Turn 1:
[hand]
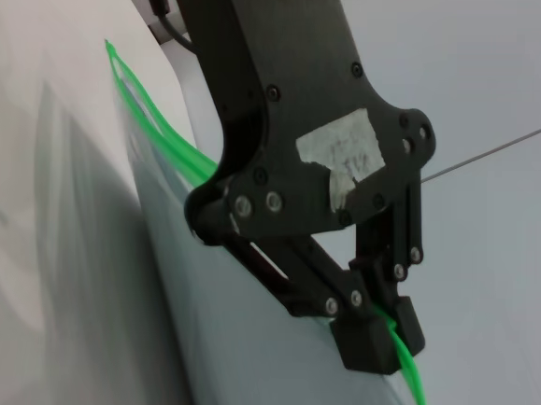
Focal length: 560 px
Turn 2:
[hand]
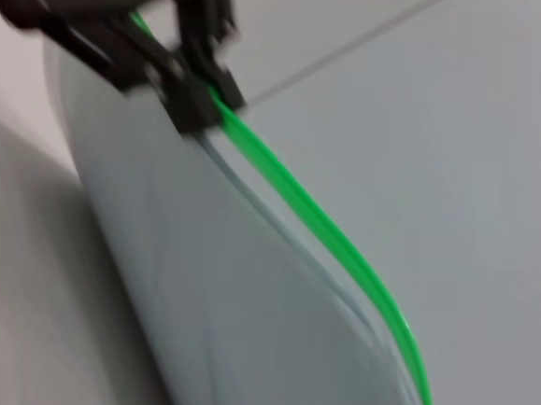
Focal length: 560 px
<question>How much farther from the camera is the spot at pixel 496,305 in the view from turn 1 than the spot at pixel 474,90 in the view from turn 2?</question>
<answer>2.7 in</answer>
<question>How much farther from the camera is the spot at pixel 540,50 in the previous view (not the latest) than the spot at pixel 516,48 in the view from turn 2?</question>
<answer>6.9 in</answer>
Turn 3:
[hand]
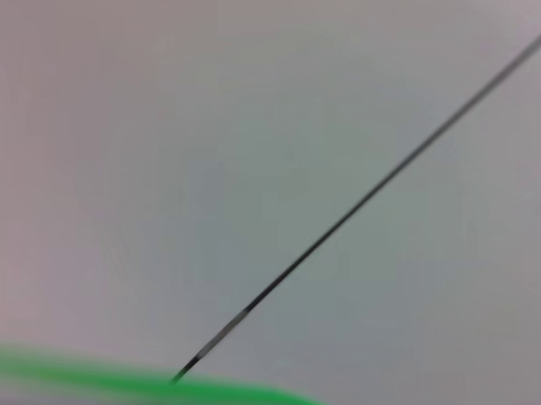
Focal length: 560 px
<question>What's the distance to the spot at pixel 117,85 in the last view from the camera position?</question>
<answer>Approx. 15.5 in</answer>
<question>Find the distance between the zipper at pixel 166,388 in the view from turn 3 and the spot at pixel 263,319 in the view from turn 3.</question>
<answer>Approx. 2.9 in</answer>
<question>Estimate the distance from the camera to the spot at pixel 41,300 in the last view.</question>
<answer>Approx. 14.0 in</answer>
